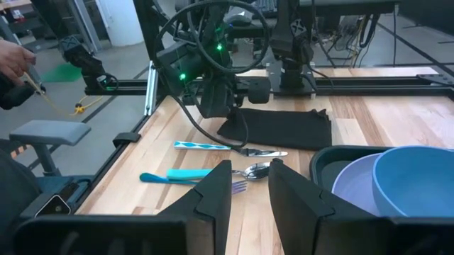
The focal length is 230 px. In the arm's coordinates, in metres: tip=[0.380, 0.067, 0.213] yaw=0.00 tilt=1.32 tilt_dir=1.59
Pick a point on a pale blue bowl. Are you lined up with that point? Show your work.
Pale blue bowl: pixel (413, 168)
Where the gripper would land if lowered straight down: below the picture
Gap right in the picture: about 0.241 m
Gap up in the picture: about 0.155 m
Picture right, in the arm's axes = (cos(yaw), sin(yaw)) = (cos(0.00), sin(0.00)) = (1.000, 0.000)
Picture up, in the arm's axes = (-sin(yaw), cos(yaw)) = (0.000, 1.000)
Move = gap right * picture right + gap up * picture up = 0.241 * (1.000, 0.000) + 0.155 * (0.000, 1.000) = (0.241, 0.155) m
Goal = tip + move = (0.380, 0.067) + (0.241, 0.155) = (0.621, 0.222) m
Distance to move = sqrt(0.241^2 + 0.155^2) = 0.287 m
Lined up (within 0.02 m)? 0.287 >= 0.02, so no
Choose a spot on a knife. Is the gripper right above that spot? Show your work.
Knife: pixel (188, 145)
Where the gripper would land if lowered straight down: below the picture
Gap right in the picture: about -0.108 m
Gap up in the picture: about 0.297 m
Picture right, in the arm's axes = (cos(yaw), sin(yaw)) = (cos(0.00), sin(0.00)) = (1.000, 0.000)
Picture up, in the arm's axes = (-sin(yaw), cos(yaw)) = (0.000, 1.000)
Move = gap right * picture right + gap up * picture up = -0.108 * (1.000, 0.000) + 0.297 * (0.000, 1.000) = (-0.108, 0.297) m
Goal = tip + move = (0.380, 0.067) + (-0.108, 0.297) = (0.272, 0.364) m
Distance to move = sqrt((-0.108)^2 + 0.297^2) = 0.316 m
Lined up (within 0.02 m)? 0.316 >= 0.02, so no
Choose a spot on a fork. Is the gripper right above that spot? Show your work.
Fork: pixel (149, 177)
Where the gripper would land if lowered straight down: below the picture
Gap right in the picture: about -0.169 m
Gap up in the picture: about 0.215 m
Picture right, in the arm's axes = (cos(yaw), sin(yaw)) = (cos(0.00), sin(0.00)) = (1.000, 0.000)
Picture up, in the arm's axes = (-sin(yaw), cos(yaw)) = (0.000, 1.000)
Move = gap right * picture right + gap up * picture up = -0.169 * (1.000, 0.000) + 0.215 * (0.000, 1.000) = (-0.169, 0.215) m
Goal = tip + move = (0.380, 0.067) + (-0.169, 0.215) = (0.211, 0.282) m
Distance to move = sqrt((-0.169)^2 + 0.215^2) = 0.273 m
Lined up (within 0.02 m)? 0.273 >= 0.02, so no
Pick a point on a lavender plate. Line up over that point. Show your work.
Lavender plate: pixel (352, 187)
Where the gripper would land if lowered straight down: below the picture
Gap right in the picture: about 0.163 m
Gap up in the picture: about 0.154 m
Picture right, in the arm's axes = (cos(yaw), sin(yaw)) = (cos(0.00), sin(0.00)) = (1.000, 0.000)
Picture up, in the arm's axes = (-sin(yaw), cos(yaw)) = (0.000, 1.000)
Move = gap right * picture right + gap up * picture up = 0.163 * (1.000, 0.000) + 0.154 * (0.000, 1.000) = (0.163, 0.154) m
Goal = tip + move = (0.380, 0.067) + (0.163, 0.154) = (0.543, 0.221) m
Distance to move = sqrt(0.163^2 + 0.154^2) = 0.224 m
Already lined up (within 0.02 m)? 0.224 >= 0.02, so no
